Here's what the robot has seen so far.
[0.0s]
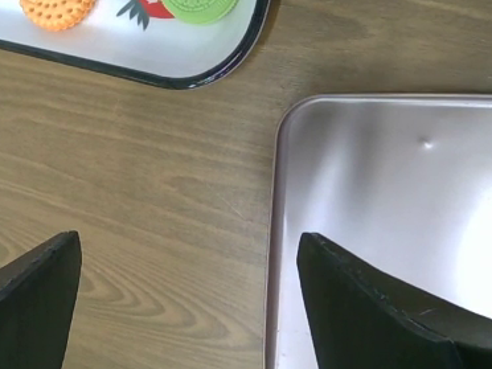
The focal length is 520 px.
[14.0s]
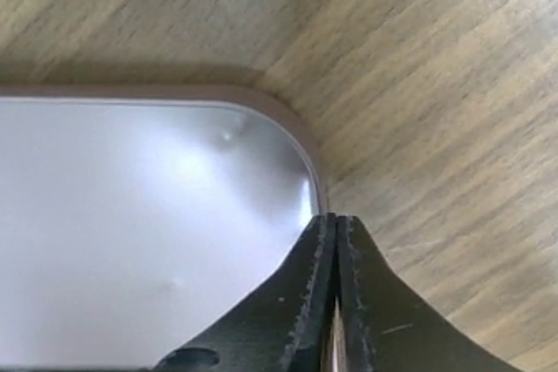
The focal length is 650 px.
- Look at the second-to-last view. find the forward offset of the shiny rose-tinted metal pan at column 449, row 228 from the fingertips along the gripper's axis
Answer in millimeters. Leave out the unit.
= 47
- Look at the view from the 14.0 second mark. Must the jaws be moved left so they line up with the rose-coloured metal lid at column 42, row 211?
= yep
